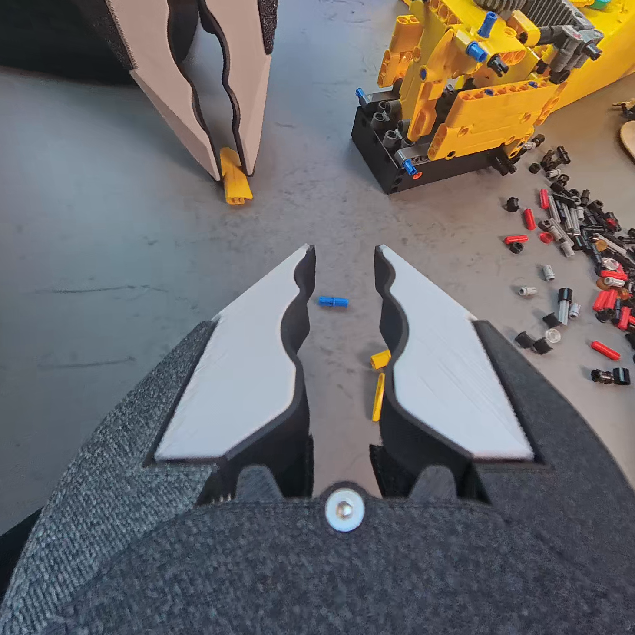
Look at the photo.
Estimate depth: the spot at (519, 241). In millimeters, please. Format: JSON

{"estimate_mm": 215}

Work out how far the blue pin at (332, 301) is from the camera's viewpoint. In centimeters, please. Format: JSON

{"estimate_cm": 18.7}

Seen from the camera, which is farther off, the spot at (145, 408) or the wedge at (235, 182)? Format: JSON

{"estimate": "wedge at (235, 182)"}

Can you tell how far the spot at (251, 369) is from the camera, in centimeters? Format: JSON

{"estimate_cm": 8.3}

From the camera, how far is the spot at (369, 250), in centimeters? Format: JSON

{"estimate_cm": 20.7}

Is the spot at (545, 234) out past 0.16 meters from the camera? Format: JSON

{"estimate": true}

